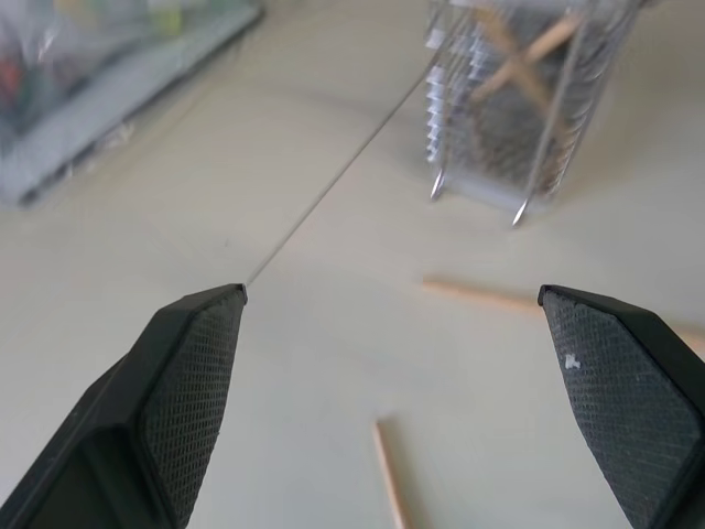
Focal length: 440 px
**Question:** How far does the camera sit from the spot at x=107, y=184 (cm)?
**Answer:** 33.5 cm

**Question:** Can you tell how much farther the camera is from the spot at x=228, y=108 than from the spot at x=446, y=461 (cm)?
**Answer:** 15.6 cm

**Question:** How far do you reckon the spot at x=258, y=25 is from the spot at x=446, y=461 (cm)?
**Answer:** 39.6 cm

